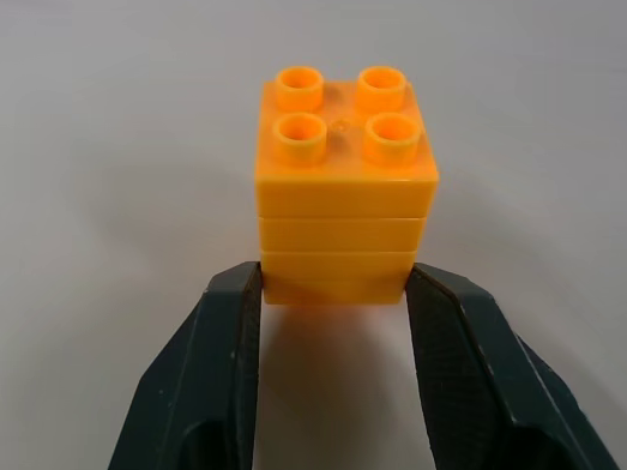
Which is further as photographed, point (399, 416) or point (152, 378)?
point (399, 416)

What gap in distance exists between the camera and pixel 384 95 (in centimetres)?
9.1

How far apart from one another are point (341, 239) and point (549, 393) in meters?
0.045

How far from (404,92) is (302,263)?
0.129 feet

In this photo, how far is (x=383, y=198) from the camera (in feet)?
0.279

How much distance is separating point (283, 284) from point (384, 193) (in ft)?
0.104

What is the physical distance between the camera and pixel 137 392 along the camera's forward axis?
0.062 meters

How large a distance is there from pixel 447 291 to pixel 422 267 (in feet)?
0.057

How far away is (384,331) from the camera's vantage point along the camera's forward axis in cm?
10.6

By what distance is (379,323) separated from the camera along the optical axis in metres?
0.107

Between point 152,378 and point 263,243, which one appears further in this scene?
point 263,243

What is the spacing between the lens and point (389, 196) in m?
0.085

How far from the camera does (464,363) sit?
0.068m

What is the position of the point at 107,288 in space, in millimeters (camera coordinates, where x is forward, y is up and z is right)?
(114, -13, -50)

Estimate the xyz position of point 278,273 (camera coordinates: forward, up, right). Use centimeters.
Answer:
(10.0, -0.8, -0.7)

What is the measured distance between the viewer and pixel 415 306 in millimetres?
95

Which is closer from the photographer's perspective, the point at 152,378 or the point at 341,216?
the point at 152,378

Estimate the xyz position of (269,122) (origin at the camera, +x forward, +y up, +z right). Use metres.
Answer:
(0.091, 0.022, -0.009)

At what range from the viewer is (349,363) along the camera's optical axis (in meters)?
0.102
